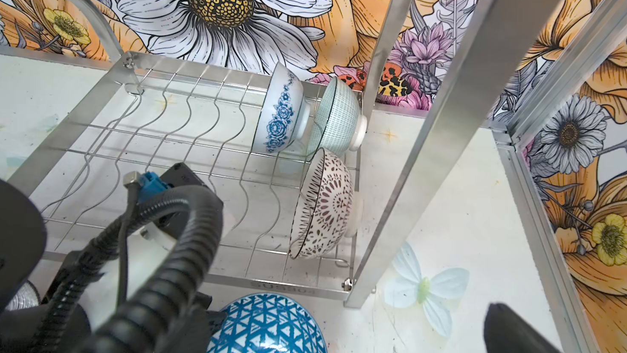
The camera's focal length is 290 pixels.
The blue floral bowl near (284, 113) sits 0.342m from the camera.
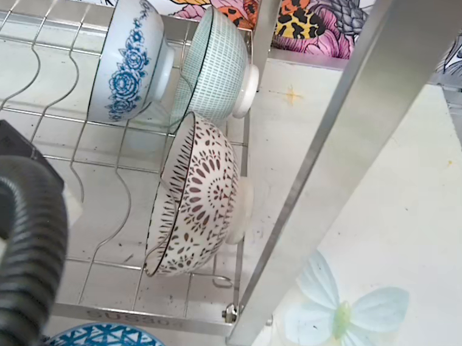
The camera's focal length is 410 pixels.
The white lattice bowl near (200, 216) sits 0.253m from the camera.
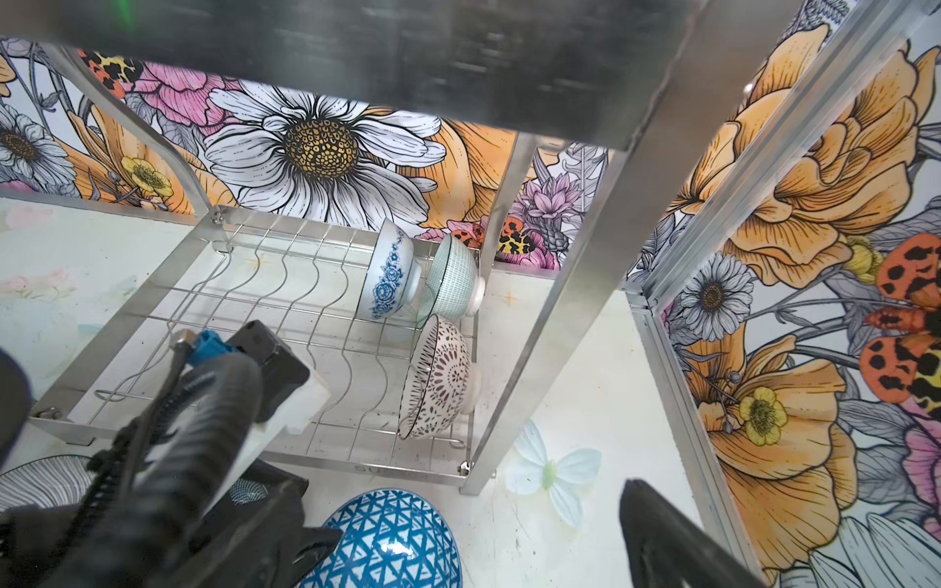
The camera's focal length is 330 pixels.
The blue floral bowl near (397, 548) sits 0.246m from the camera.
